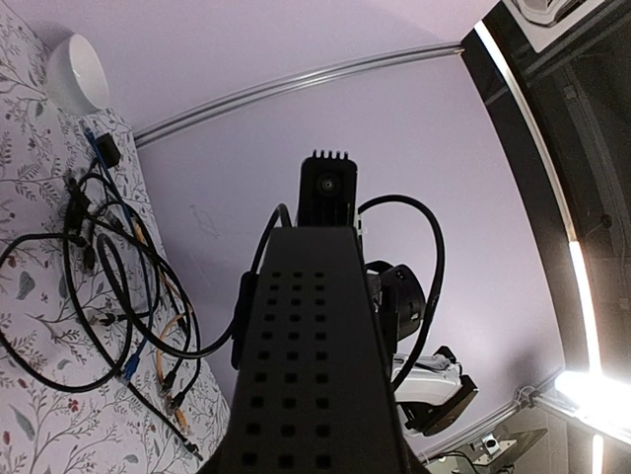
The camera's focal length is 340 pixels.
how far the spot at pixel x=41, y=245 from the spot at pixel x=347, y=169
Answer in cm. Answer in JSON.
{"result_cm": 30.4}
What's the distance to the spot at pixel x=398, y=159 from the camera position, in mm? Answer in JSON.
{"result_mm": 805}
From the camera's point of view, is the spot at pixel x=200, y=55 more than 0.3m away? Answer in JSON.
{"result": true}
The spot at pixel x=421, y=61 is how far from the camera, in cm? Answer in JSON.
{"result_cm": 83.6}
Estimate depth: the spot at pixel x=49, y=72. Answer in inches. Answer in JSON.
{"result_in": 11.8}
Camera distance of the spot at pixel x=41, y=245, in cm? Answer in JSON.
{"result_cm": 26.3}
